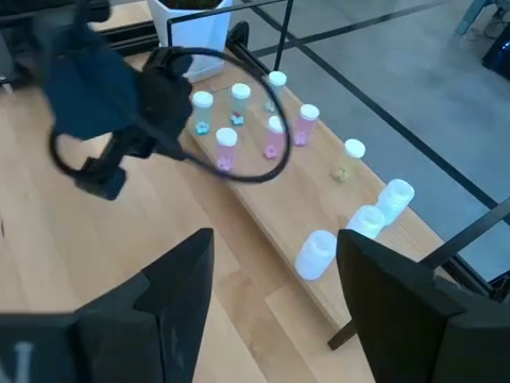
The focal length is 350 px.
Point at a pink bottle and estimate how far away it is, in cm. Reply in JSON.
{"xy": [308, 117], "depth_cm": 47.5}
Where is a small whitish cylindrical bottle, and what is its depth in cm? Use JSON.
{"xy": [397, 193], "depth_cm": 40.8}
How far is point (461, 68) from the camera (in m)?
2.442
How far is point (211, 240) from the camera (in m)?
0.103
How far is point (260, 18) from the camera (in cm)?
254.6
